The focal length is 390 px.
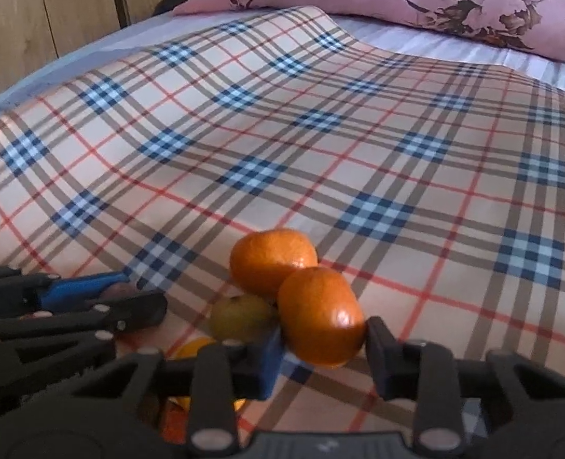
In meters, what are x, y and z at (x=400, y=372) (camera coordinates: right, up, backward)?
(0.030, -0.037, -0.092)

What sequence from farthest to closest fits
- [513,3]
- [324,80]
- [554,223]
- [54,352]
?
[513,3], [324,80], [554,223], [54,352]

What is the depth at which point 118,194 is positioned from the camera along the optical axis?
290mm

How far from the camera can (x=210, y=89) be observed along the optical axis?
0.392 metres

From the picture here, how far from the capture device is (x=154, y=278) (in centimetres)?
22.5

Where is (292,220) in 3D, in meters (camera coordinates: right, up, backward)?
(0.007, 0.005, -0.249)

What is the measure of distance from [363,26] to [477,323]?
61.9cm

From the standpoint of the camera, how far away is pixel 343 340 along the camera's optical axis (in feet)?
0.427

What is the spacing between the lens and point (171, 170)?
1.007 feet

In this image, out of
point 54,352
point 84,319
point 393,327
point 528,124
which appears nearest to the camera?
point 54,352

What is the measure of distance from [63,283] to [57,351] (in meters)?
0.073

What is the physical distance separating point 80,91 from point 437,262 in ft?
1.193

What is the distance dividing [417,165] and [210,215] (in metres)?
0.158

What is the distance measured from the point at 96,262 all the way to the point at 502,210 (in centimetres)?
27.1

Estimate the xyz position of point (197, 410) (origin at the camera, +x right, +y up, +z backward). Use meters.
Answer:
(-0.016, -0.033, -0.065)

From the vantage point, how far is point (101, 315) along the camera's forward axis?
5.94 inches

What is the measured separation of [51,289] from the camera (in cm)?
17.3

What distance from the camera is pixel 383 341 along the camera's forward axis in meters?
0.108

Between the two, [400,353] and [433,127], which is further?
[433,127]

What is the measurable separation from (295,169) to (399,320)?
0.150 metres

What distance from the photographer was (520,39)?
497mm

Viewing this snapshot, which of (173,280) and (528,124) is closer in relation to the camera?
(173,280)

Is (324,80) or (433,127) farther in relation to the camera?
(324,80)
